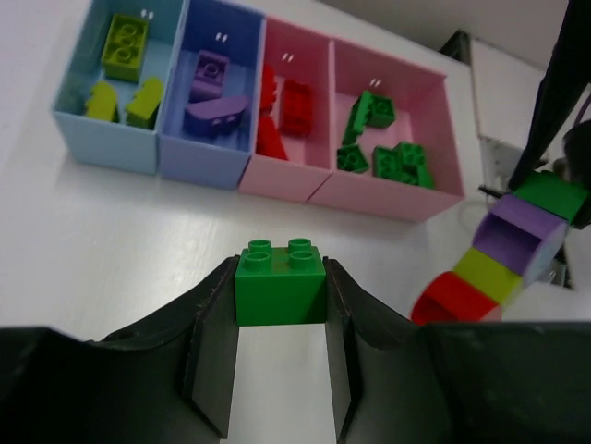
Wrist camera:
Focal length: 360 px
**Question:** Were the yellow-green lego at pixel column 489, row 277 exchanged with an item placed at the very middle of the picture, in which direction, right or left, would the yellow-green lego at pixel column 489, row 277 be carried?
**Answer:** left

**Question:** Pushing the red lego at pixel column 450, row 300 from its right side in the image, would it travel toward the edge or the middle of the photo?
**Answer:** the middle

**Question:** If the image were rotated by two quarter turns, would the red lego at pixel column 450, row 300 sit on the right or left?
**Answer:** left

